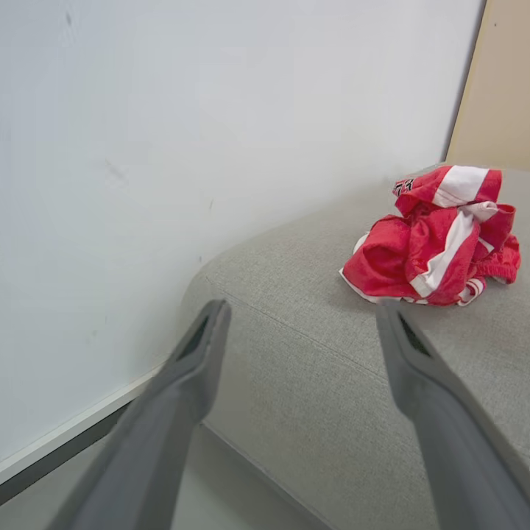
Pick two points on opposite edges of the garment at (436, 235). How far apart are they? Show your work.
True size ~ 15.0 cm
Opposite edges: (364, 235), (514, 235)
Size in pixels = 514 - 364 = 150 px
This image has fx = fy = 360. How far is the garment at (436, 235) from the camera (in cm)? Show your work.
Depth = focal length * true size / size in pixels = 360 * 15.0 / 150 = 36.0 cm
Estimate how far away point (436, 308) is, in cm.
38.0
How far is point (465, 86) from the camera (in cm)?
119.2
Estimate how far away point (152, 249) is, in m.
0.58
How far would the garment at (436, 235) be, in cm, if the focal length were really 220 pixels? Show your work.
Depth = focal length * true size / size in pixels = 220 * 15.0 / 150 = 22.0 cm
